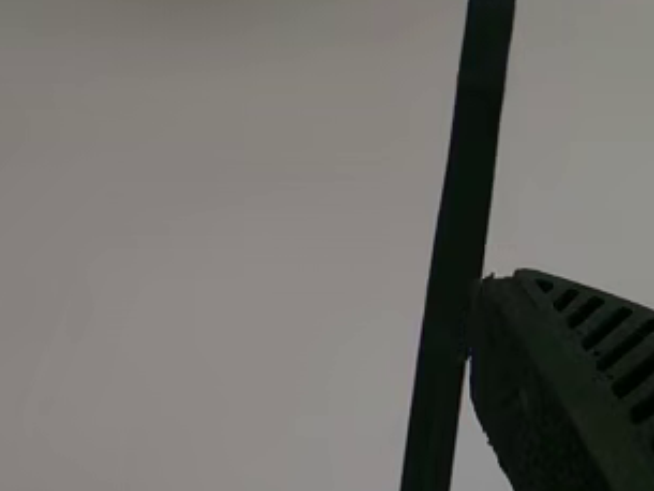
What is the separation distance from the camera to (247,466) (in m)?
0.318

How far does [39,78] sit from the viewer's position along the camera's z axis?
1.105 feet

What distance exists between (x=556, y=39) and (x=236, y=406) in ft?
0.628

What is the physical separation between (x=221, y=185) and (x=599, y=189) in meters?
0.146

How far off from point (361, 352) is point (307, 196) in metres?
0.064

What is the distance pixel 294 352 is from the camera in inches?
12.78

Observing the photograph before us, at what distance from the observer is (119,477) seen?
12.46 inches

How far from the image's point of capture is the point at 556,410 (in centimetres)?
9.0

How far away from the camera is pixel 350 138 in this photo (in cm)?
33.6

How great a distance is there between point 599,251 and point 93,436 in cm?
20.7

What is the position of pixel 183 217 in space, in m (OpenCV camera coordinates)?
(-0.057, -0.011, 0.330)

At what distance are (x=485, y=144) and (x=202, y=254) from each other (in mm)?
119

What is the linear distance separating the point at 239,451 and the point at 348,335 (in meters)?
0.061

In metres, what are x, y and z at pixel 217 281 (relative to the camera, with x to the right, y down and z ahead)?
(-0.043, 0.014, 0.327)

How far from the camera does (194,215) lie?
1.085 ft

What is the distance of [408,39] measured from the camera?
0.342m

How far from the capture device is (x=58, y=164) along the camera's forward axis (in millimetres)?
332

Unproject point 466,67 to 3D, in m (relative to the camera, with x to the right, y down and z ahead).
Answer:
(0.055, -0.071, 0.341)
